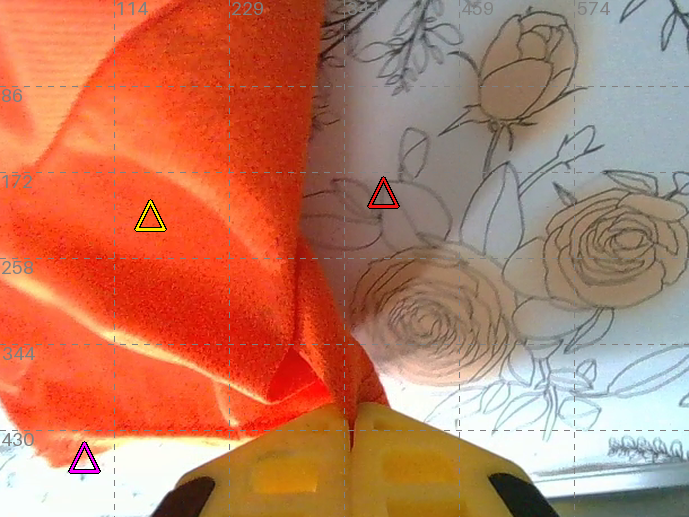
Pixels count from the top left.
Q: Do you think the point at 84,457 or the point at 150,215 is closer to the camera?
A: the point at 150,215
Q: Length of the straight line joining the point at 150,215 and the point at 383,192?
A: about 5.4 cm
